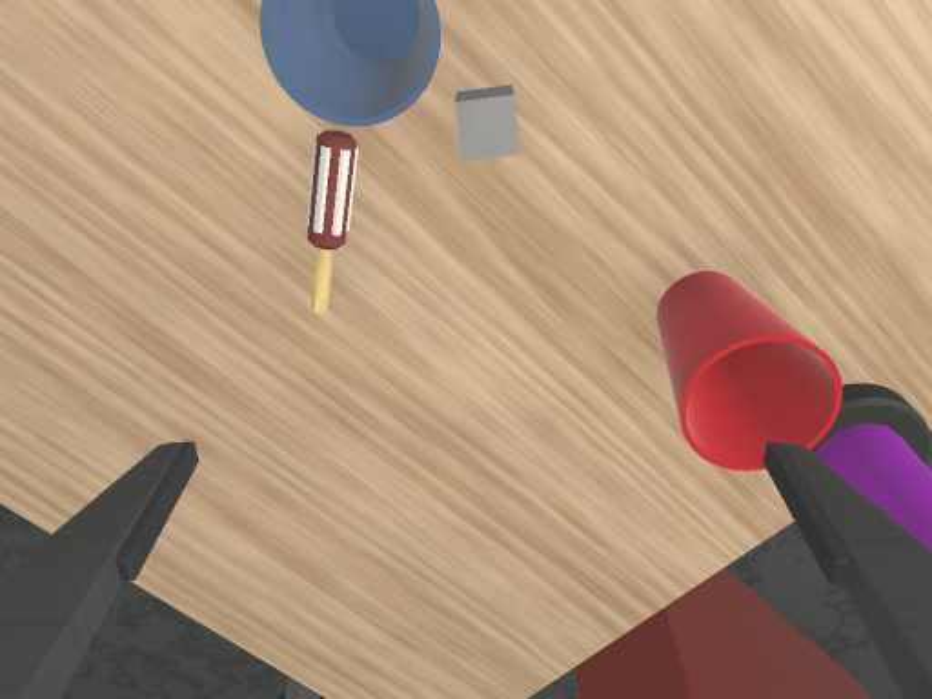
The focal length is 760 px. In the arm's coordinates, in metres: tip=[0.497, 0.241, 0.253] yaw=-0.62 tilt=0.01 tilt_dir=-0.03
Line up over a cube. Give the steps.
Cube: at (486, 122)
Spot straight below the gripper: (473, 129)
Error right in the picture ≈ 0.006 m
Error up in the picture ≈ 0.003 m
Picture right, in the arm's axes = (cos(yaw), sin(yaw)) = (cos(-0.62), sin(-0.62)) = (0.814, -0.581)
Picture up, in the arm's axes = (-sin(yaw), cos(yaw)) = (0.581, 0.814)
Move = error right × picture right + error up × picture up = 0.006 × (0.814, -0.581) + 0.003 × (0.581, 0.814) = (0.007, -0.001) m
New position = tip + move = (0.497, 0.241) + (0.007, -0.001) = (0.504, 0.240) m
Distance to move = √(0.007² + (-0.001)²) = 0.007 m
Lined up before the move (within 0.02 m)? 0.007 < 0.02, so yes
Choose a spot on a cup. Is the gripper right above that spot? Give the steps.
Cup: at (352, 55)
Spot straight below the gripper: (473, 129)
Error right in the picture ≈ -0.059 m
Error up in the picture ≈ 0.033 m
Picture right, in the arm's axes = (cos(yaw), sin(yaw)) = (cos(-0.62), sin(-0.62)) = (0.814, -0.581)
Picture up, in the arm's axes = (-sin(yaw), cos(yaw)) = (0.581, 0.814)
Move = error right × picture right + error up × picture up = -0.059 × (0.814, -0.581) + 0.033 × (0.581, 0.814) = (-0.029, 0.061) m
New position = tip + move = (0.497, 0.241) + (-0.029, 0.061) = (0.468, 0.302) m
Distance to move = √((-0.029)² + 0.061²) = 0.068 m
Lined up (within 0.02 m)? 0.068 ≥ 0.02, so no
